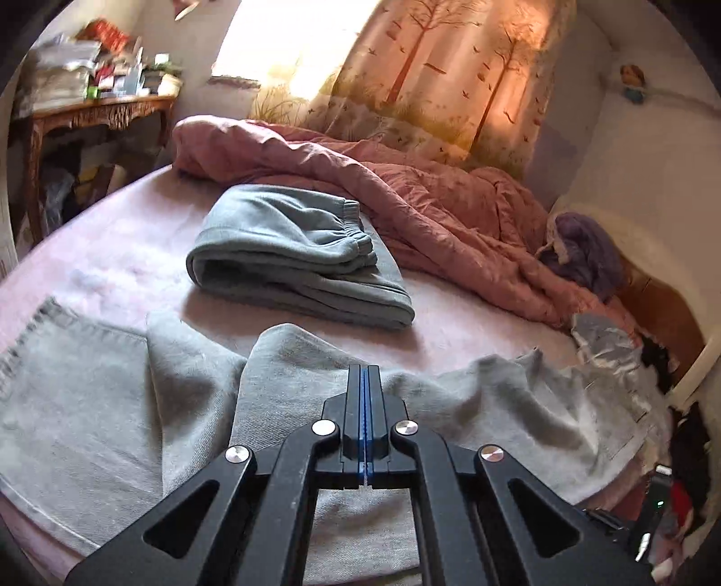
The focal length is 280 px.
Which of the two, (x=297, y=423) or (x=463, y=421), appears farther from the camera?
(x=463, y=421)

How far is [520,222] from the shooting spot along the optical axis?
88.2cm

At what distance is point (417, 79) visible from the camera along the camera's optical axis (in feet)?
3.220

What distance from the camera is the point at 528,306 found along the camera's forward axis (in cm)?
59.6

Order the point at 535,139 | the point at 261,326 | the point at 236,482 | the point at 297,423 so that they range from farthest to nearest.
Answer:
the point at 535,139 > the point at 261,326 > the point at 297,423 > the point at 236,482

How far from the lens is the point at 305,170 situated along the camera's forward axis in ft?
1.677

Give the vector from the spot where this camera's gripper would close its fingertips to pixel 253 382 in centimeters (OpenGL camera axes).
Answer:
(-7.3, -2.2, -4.6)

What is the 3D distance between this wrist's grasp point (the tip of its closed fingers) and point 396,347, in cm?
22.4

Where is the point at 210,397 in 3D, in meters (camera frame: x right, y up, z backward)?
(-0.098, -0.064, -0.156)

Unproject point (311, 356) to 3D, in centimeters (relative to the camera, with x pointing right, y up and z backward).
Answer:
(-3.9, -4.5, -22.1)

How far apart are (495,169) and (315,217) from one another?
1.054 m

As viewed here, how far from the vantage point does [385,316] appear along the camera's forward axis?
14.08 inches

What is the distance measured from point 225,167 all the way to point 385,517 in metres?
0.660

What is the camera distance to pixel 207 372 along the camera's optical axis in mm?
167

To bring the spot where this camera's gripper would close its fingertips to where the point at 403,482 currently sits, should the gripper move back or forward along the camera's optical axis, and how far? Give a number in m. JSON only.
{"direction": "back", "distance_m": 0.065}

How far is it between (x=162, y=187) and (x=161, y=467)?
59.9 centimetres

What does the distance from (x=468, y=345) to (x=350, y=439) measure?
38.5 centimetres

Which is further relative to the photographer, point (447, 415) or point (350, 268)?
point (350, 268)

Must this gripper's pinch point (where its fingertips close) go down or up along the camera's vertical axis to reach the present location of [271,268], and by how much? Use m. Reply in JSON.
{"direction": "up", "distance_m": 0.073}

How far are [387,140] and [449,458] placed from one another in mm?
1374

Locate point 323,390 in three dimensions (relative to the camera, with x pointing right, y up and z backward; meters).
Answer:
(-0.027, -0.066, -0.197)

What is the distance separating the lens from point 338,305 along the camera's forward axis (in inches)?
13.43

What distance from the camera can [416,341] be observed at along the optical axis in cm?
37.6

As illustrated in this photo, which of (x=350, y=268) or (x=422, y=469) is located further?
(x=350, y=268)

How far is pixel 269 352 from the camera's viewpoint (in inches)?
7.89

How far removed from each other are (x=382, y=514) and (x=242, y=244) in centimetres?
29.1

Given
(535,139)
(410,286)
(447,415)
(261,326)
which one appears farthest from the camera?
(535,139)
